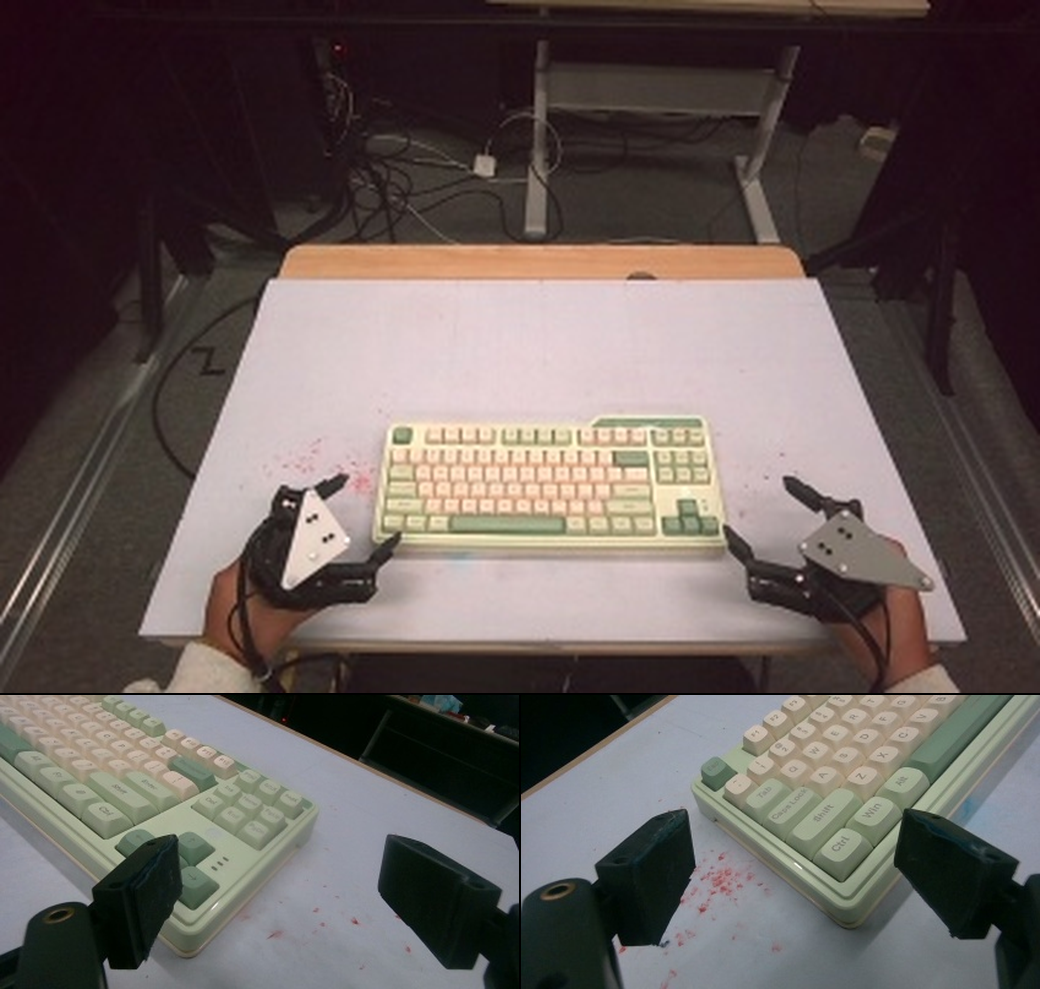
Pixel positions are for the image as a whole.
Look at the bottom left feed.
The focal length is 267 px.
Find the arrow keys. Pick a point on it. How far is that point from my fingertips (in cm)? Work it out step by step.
Where the fingertips would meet: at (280, 857), depth ≈ 11.2 cm
Arrow keys: at (196, 861), depth ≈ 14.7 cm
Forward = object depth − fingertip depth = 14.7 − 11.2 = 3.5 cm
Right of the fingertips ≈ -4.3 cm
Down from the fingertips ≈ 0.4 cm
Total distance = √(forward² + right² + down²) = √(3.5² + (-4.3)² + 0.4²) = 5.6 cm
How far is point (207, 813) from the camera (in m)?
0.177
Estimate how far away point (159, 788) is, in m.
0.179
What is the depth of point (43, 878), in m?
0.140
